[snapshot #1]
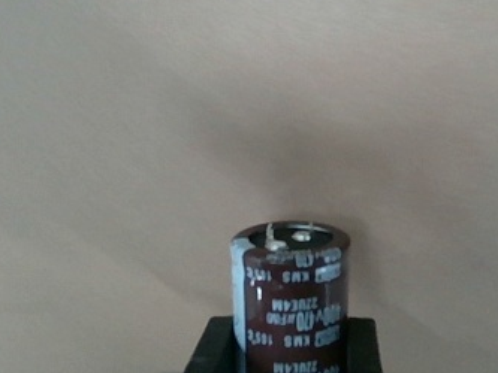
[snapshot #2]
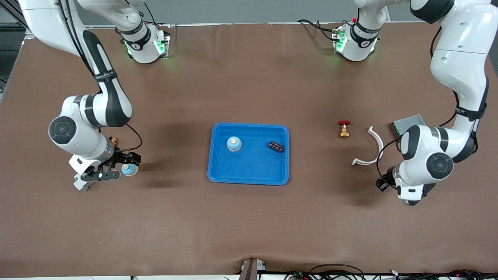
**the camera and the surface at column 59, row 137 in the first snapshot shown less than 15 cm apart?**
no

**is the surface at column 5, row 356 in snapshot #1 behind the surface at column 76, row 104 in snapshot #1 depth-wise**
yes

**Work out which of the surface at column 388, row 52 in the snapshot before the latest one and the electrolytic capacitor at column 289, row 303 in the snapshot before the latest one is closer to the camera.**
the electrolytic capacitor at column 289, row 303 in the snapshot before the latest one

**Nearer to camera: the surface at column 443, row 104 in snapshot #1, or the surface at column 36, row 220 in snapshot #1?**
the surface at column 443, row 104 in snapshot #1

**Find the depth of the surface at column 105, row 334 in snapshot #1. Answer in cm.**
20.4 cm

